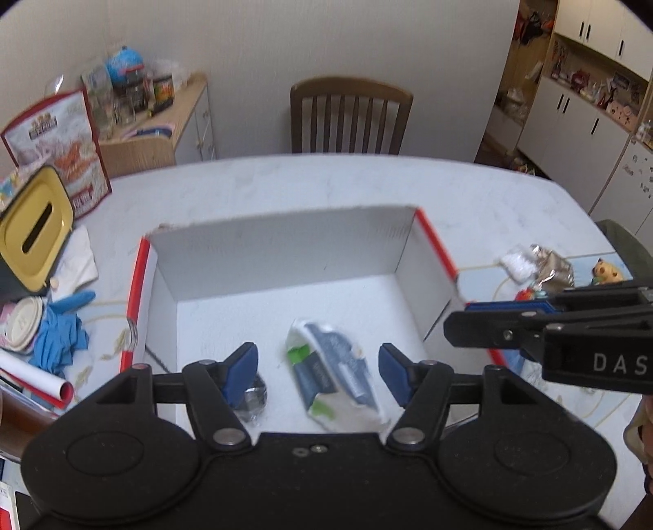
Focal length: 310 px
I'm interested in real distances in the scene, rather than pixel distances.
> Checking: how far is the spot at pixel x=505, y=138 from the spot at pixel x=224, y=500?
3196 millimetres
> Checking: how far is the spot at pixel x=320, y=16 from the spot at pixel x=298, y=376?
1113 millimetres
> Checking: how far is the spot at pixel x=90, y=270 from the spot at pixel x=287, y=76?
962 millimetres
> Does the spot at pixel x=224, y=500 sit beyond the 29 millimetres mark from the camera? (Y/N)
Y
